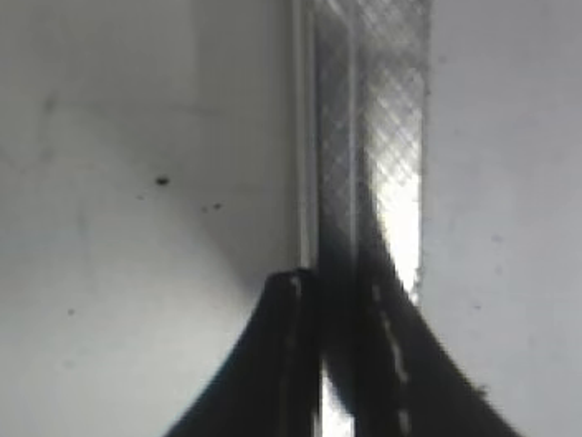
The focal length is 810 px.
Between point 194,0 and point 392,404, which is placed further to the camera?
point 194,0

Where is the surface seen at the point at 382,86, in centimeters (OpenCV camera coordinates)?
(1.3, -1.8, 11.1)

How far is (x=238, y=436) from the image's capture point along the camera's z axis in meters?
0.080

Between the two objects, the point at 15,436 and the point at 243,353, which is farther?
the point at 15,436

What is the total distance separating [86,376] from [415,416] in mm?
63

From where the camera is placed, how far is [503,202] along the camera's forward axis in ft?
0.412

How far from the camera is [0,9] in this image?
10.2 cm

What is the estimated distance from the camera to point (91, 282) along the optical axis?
0.400ft

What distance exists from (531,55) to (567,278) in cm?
4.0

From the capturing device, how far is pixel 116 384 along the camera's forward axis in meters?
0.130

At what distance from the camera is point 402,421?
0.082 m

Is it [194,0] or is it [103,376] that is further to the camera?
[103,376]

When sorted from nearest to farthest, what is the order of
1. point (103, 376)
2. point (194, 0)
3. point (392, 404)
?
point (392, 404) < point (194, 0) < point (103, 376)

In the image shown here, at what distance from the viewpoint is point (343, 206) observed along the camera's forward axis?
0.383 feet

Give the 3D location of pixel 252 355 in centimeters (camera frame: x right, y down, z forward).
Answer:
(-0.4, 1.5, 9.5)

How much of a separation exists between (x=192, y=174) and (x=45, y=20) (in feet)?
0.096

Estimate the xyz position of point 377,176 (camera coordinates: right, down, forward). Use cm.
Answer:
(1.2, -0.6, 11.6)

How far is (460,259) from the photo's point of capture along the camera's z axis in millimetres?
129

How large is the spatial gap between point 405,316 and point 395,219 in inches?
0.81

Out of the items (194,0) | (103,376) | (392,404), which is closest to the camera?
(392,404)

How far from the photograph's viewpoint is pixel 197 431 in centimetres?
8.1

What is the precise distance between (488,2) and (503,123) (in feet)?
0.061
